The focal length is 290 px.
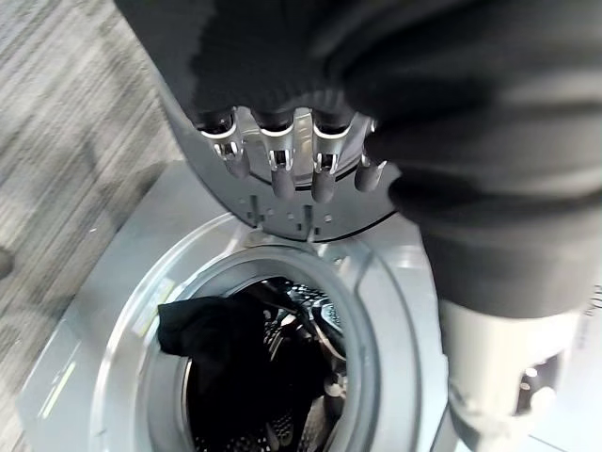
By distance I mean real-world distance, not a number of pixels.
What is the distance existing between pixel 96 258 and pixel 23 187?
0.545 feet

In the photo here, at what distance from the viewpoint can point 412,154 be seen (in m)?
0.061

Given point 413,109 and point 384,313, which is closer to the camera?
point 413,109

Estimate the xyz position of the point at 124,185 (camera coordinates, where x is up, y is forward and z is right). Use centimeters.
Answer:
(11.4, 57.9, -35.7)

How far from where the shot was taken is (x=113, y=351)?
0.448 metres

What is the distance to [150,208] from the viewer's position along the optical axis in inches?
22.07

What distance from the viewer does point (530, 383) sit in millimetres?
71

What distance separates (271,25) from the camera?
0.192 feet

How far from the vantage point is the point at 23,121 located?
0.441 meters

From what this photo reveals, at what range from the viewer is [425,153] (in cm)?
5.8

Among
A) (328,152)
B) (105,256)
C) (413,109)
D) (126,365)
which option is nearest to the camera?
(413,109)

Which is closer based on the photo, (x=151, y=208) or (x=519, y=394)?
(x=519, y=394)

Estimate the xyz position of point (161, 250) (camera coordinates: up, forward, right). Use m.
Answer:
(-0.011, 0.497, -0.246)

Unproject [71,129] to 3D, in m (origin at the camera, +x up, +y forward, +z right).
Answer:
(0.189, 0.490, -0.391)

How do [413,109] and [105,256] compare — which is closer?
[413,109]

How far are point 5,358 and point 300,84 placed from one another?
70.7 cm

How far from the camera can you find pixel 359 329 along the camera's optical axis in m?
0.324

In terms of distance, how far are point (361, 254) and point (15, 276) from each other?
56.1 cm

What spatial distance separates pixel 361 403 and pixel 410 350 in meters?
0.071

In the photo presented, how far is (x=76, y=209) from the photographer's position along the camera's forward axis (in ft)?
1.731

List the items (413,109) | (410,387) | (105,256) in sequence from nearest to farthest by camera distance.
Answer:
(413,109) → (410,387) → (105,256)

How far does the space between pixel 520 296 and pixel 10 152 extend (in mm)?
634

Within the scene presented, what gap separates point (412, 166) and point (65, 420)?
59.2cm
